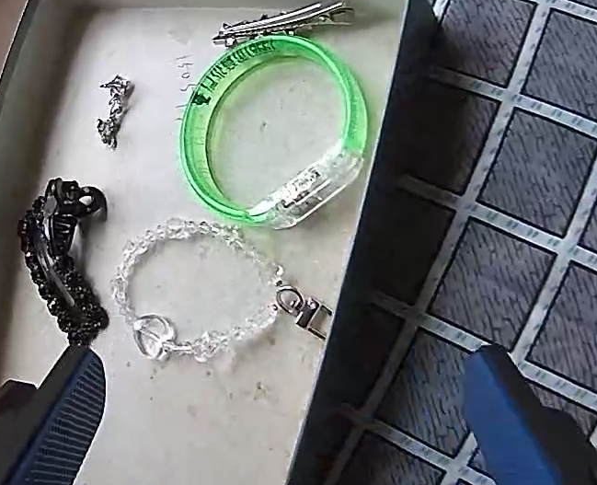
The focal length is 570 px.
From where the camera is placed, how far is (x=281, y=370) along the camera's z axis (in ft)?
0.706

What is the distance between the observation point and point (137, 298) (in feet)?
0.810

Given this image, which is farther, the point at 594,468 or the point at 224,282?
the point at 224,282

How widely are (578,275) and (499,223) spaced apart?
0.110ft

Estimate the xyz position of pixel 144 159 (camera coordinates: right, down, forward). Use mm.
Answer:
(-71, -38, 252)

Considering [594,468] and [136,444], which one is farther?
[136,444]

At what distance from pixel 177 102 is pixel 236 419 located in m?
0.141

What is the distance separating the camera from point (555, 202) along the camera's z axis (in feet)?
0.599

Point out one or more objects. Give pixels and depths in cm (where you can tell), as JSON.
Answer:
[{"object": "clear bead bracelet", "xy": [205, 288]}, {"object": "green bangle", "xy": [275, 141]}, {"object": "black beaded clip", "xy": [57, 269], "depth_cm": 26.0}, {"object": "silver charm", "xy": [117, 111], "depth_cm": 26.1}, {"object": "shallow box", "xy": [365, 217], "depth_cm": 17.9}, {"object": "silver clip", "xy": [282, 20], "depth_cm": 22.0}]

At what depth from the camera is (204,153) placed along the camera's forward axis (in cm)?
23.5

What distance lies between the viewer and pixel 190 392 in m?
0.231

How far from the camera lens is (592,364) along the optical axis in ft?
0.559

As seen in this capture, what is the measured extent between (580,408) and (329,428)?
0.299ft

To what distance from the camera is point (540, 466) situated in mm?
79

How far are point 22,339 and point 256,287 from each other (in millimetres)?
151

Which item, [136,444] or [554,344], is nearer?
[554,344]

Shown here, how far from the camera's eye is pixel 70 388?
3.84 inches

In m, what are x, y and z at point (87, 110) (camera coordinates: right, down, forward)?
(-0.109, -0.067, 0.274)
